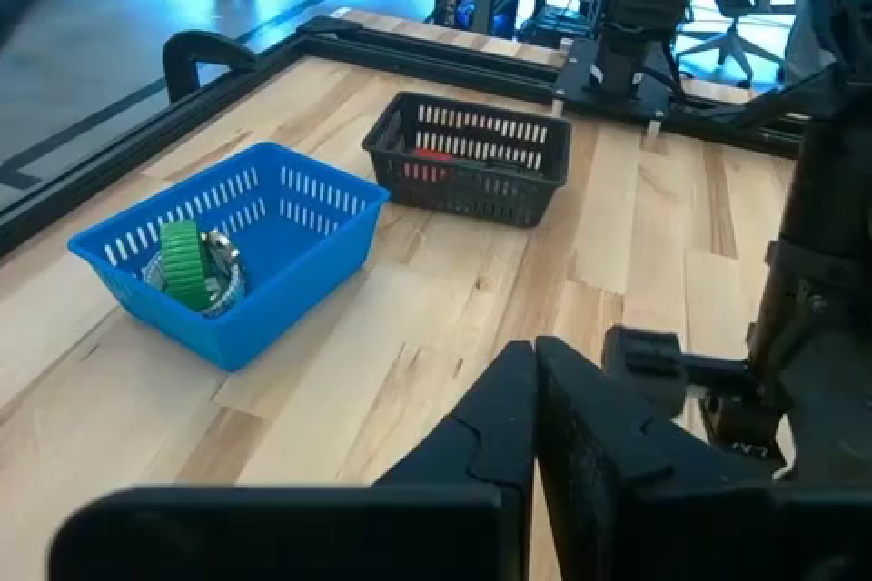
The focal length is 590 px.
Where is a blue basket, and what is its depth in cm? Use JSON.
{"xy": [295, 209], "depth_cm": 43.1}
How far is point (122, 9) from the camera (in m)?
3.001
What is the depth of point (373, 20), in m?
0.799
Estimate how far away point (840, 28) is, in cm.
18.8
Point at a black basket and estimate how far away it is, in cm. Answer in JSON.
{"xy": [440, 166], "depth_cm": 43.8}
